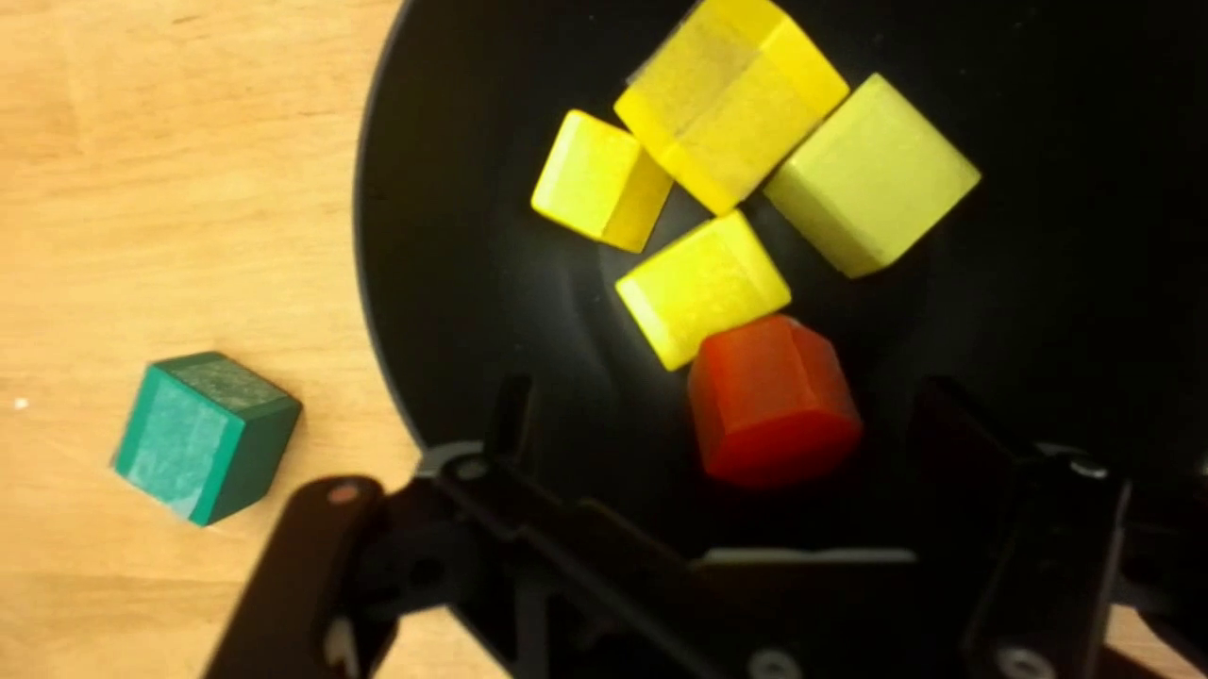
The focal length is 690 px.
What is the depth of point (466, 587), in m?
0.115
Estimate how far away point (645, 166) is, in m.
0.176
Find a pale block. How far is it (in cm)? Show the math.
Position in the image: (879, 178)
Edge pixels: (810, 241), (931, 123)
Span in pixels = √((931 − 810)² + (241 − 123)²) = 169 px
Real span ≈ 3.8 cm
Depth = focal length × real span ÷ span in pixels = 690 × 3.8 ÷ 169 = 15.5 cm
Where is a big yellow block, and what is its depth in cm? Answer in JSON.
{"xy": [730, 105], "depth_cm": 15.7}
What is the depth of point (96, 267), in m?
0.243
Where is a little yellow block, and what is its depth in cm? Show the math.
Position in the image: (590, 178)
Edge pixels: (548, 157), (661, 209)
Span in pixels = √((661 − 548)² + (209 − 157)²) = 124 px
Real span ≈ 3.4 cm
Depth = focal length × real span ÷ span in pixels = 690 × 3.4 ÷ 124 = 18.9 cm
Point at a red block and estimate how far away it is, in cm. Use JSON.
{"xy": [774, 406], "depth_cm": 15.0}
